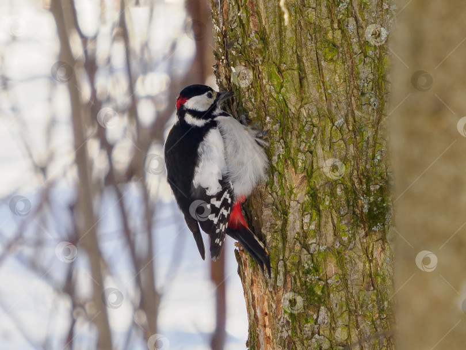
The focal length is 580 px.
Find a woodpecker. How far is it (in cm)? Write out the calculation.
Pixel: (214, 170)
Edge pixels: (197, 84), (263, 270)
Size in pixels = √((263 − 197)² + (270 − 84)²) = 197 px
Physical size ≈ 20.5 cm
Depth = focal length × physical size / size in pixels = 580 × 20.5 / 197 = 60.4 cm
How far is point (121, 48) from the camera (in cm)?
80.7
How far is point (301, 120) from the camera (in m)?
0.511
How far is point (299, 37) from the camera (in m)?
0.503
